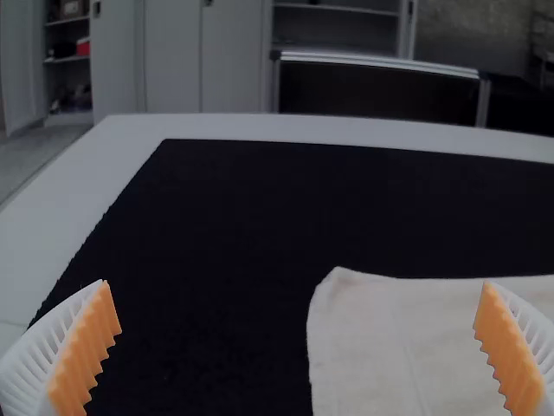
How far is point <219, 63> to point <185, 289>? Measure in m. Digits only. 3.209
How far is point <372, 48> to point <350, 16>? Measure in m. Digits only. 0.331
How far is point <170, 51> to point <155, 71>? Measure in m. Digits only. 0.208
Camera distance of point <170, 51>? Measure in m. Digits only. 3.352
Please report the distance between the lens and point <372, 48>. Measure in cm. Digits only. 361.0
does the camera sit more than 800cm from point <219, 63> no
